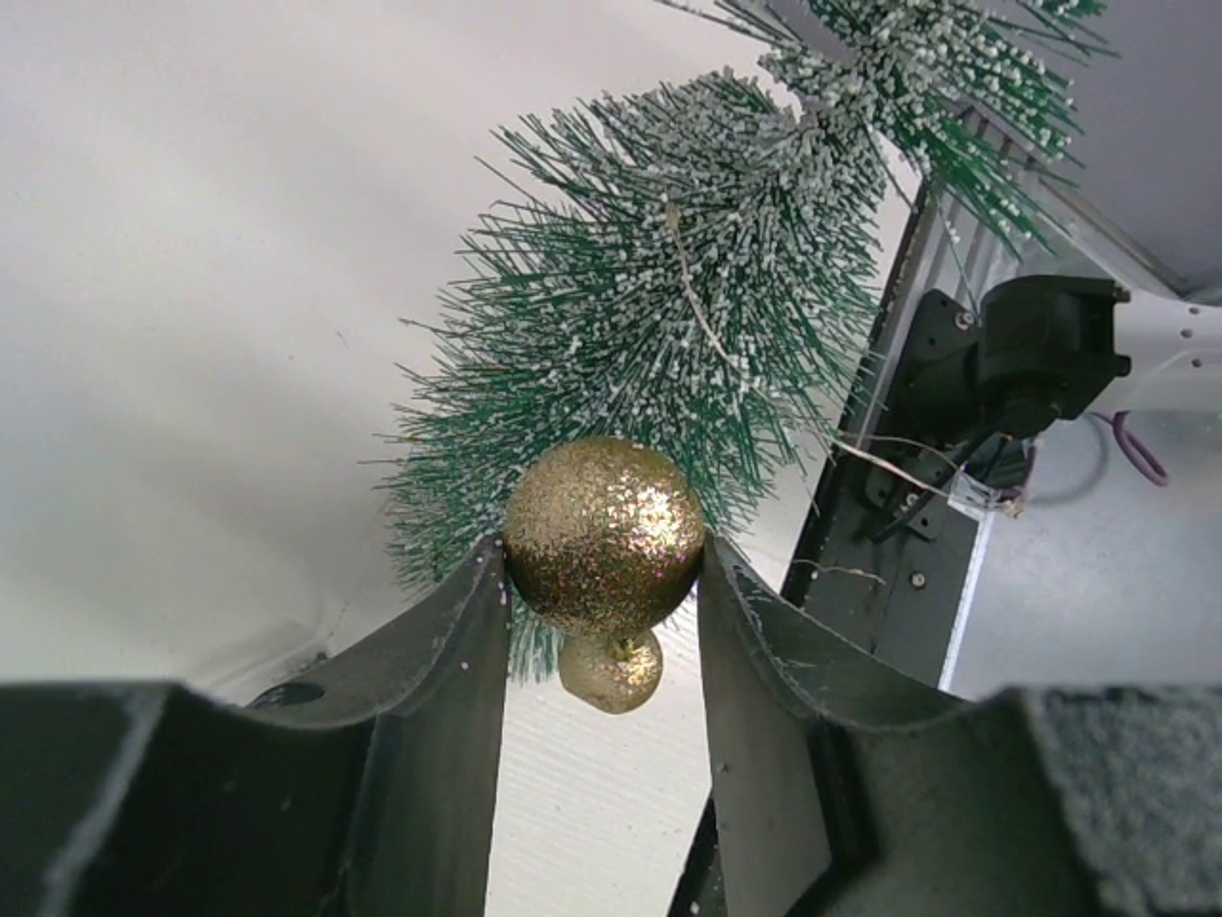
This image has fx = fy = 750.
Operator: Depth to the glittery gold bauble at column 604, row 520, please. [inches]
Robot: about 5.0 inches
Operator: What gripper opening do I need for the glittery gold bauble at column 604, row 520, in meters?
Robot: about 0.036 meters
